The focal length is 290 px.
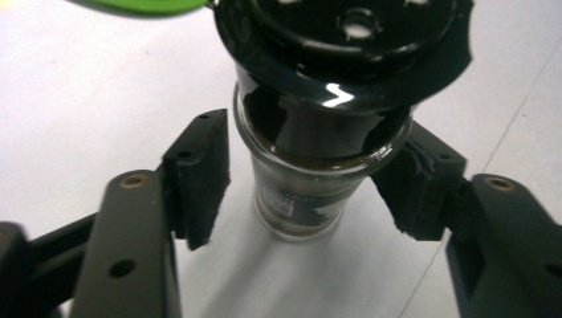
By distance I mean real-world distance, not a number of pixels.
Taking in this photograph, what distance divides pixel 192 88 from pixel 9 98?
0.336 ft

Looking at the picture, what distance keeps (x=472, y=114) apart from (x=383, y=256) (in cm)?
9.8

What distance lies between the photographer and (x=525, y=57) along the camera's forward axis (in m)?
0.180

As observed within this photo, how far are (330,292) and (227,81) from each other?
0.408 ft

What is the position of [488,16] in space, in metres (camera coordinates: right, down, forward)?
(0.143, -0.099, 0.197)

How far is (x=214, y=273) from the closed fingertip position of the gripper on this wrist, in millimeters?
64

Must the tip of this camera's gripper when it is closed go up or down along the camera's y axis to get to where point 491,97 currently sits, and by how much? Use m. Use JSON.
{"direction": "up", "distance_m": 0.031}

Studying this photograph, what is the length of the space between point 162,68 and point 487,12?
0.729 feet

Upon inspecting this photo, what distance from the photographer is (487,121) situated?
0.520 feet

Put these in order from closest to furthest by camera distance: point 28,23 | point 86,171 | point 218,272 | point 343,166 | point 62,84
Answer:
point 343,166 → point 218,272 → point 86,171 → point 62,84 → point 28,23

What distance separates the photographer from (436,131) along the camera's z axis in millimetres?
155

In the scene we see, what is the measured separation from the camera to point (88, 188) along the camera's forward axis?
0.138 metres

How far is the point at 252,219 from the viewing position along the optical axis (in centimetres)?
13.3

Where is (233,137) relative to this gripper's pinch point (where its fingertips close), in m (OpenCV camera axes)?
(-0.030, -0.007, 0.044)

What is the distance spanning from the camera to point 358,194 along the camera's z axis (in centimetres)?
13.8

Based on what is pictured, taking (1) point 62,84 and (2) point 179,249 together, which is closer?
(2) point 179,249

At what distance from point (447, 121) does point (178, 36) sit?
171 millimetres

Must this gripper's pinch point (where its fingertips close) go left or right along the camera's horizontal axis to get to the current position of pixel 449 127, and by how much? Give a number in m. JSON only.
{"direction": "right", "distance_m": 0.087}

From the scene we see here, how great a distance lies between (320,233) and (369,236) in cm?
2.3

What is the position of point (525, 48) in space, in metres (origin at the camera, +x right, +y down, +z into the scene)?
(0.157, -0.072, 0.184)

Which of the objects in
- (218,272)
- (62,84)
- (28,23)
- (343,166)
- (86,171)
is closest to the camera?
(343,166)

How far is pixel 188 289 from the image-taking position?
11.9cm

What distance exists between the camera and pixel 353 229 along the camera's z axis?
0.131 meters

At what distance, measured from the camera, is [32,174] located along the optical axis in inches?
5.56

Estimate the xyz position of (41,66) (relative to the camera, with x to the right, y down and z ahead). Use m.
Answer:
(-0.145, -0.056, 0.173)

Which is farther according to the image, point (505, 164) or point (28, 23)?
point (28, 23)

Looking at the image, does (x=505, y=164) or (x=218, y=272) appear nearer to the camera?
(x=218, y=272)
